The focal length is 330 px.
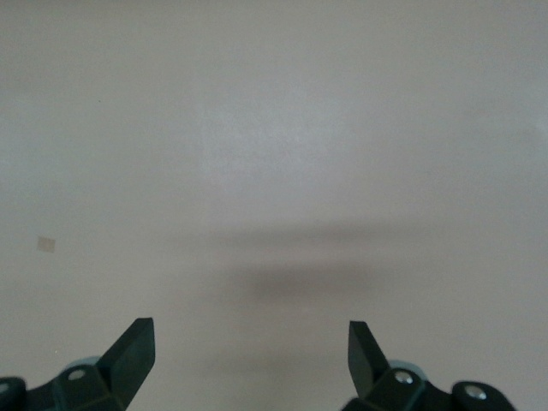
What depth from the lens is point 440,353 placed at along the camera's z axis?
56.6 centimetres

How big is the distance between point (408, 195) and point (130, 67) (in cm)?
50.1

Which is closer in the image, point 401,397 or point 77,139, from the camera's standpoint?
point 401,397

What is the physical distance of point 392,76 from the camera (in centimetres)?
52.8

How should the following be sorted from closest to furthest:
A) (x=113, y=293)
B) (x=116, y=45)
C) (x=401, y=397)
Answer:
1. (x=401, y=397)
2. (x=116, y=45)
3. (x=113, y=293)

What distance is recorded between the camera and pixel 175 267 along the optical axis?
563 millimetres

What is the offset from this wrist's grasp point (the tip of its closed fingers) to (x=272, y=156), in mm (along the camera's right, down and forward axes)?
(5, -143, 380)

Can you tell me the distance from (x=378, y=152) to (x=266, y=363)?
16.01 inches

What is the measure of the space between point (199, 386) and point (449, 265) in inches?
18.94

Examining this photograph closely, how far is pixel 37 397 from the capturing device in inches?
3.97

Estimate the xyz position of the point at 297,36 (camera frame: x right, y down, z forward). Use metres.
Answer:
(0.034, -0.272, 0.526)

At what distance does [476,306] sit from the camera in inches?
21.94

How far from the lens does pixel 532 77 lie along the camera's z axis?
0.52 metres

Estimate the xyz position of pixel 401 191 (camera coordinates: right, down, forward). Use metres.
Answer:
(0.205, -0.025, 0.544)

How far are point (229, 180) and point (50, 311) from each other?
0.39 m

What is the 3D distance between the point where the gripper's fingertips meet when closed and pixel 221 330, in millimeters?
443

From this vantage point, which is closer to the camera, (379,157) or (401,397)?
(401,397)

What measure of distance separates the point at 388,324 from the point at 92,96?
0.63m

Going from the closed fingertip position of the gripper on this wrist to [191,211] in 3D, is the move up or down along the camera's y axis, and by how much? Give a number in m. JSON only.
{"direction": "up", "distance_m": 0.051}

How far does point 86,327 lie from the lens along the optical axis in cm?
57.8

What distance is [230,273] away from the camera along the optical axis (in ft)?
1.84

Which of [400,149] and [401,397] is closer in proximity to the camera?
[401,397]

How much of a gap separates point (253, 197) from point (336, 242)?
15.6 cm

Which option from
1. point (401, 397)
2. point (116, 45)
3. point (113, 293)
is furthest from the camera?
point (113, 293)

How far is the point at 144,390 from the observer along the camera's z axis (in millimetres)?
586

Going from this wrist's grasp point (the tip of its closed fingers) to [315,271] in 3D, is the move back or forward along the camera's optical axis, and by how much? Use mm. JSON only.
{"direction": "forward", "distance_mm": 394}

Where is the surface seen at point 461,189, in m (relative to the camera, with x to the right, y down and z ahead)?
(0.305, -0.028, 0.541)
